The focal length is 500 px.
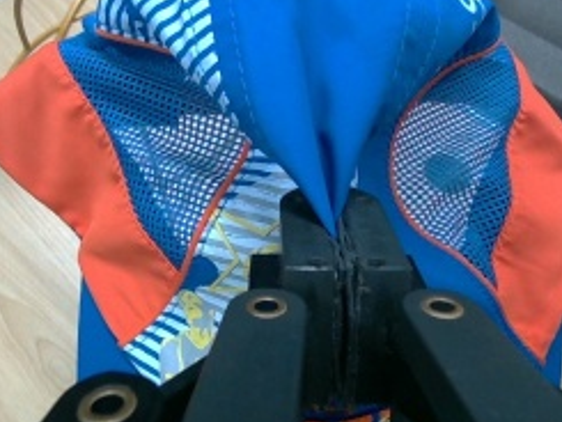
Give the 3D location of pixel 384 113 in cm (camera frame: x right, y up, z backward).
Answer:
(2.3, 2.2, -11.1)

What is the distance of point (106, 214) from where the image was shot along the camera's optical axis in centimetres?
13.3

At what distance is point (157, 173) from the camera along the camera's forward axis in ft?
0.415

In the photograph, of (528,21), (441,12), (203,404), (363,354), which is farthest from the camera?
(528,21)

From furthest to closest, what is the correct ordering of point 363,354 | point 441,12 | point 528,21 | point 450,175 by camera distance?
point 528,21 > point 450,175 > point 441,12 > point 363,354

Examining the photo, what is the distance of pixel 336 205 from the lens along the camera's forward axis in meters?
0.096

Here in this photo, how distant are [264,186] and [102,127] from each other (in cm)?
4.5

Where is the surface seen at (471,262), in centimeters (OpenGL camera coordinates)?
(4.7, -1.3, -12.3)

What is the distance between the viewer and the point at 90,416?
2.19 inches

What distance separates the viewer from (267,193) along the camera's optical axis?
0.122 m

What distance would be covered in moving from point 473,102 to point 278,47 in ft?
0.184

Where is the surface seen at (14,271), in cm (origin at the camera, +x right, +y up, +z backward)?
(-22.8, -5.2, -42.9)

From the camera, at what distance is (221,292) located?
12.3 cm

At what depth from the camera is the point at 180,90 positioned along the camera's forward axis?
120 mm

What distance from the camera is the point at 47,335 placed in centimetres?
40.3

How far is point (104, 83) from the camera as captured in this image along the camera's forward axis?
0.124m

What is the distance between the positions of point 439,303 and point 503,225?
0.204ft

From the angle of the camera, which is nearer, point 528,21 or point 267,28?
point 267,28

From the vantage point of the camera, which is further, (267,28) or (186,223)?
(186,223)

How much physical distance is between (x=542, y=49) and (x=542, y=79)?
0.133 meters

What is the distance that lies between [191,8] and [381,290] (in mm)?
69

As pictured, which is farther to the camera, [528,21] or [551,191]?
[528,21]

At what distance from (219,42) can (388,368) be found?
6.9cm
